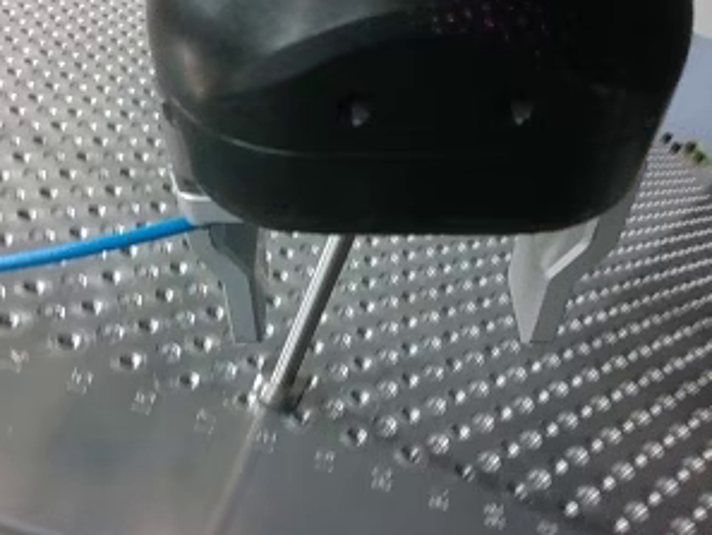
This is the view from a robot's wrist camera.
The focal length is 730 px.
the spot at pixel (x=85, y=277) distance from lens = 10.4 inches
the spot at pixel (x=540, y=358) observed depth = 13.2 inches
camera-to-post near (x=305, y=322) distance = 9.2 inches
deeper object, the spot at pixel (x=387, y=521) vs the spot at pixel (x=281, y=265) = The spot at pixel (x=281, y=265)
